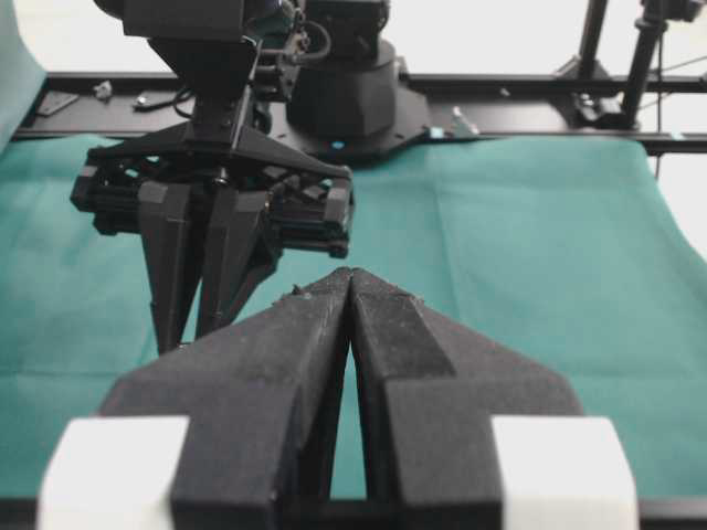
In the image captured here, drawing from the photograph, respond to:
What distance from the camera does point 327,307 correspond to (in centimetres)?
9.2

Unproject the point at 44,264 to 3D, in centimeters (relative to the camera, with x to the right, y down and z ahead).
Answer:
(-22.5, 0.3, 53.3)

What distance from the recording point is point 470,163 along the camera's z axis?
0.650 meters

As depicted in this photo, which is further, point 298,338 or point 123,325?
point 123,325

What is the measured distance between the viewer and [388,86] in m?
0.670

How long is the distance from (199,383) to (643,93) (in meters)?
0.778

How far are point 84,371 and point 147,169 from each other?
19.4 cm

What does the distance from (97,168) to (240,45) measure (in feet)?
0.301

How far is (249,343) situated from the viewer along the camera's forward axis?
0.074m

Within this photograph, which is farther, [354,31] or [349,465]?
[354,31]

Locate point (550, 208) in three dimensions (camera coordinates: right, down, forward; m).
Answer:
(0.180, -0.045, 0.604)

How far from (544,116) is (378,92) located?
8.00 inches

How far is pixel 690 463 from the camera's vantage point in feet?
1.398

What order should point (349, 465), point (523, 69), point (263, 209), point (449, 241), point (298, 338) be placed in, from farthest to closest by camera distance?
1. point (523, 69)
2. point (449, 241)
3. point (349, 465)
4. point (263, 209)
5. point (298, 338)

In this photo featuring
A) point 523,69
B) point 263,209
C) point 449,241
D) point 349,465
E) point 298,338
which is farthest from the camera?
point 523,69

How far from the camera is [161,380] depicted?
0.061m

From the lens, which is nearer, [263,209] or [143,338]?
[263,209]

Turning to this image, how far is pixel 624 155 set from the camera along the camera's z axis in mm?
663

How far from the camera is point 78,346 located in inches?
18.59

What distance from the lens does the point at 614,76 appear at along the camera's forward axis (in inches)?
31.50

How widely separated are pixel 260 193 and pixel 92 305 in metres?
0.258

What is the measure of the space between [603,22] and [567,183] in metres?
0.255

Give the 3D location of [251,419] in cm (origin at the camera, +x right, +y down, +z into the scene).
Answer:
(-0.7, 1.3, 5.7)
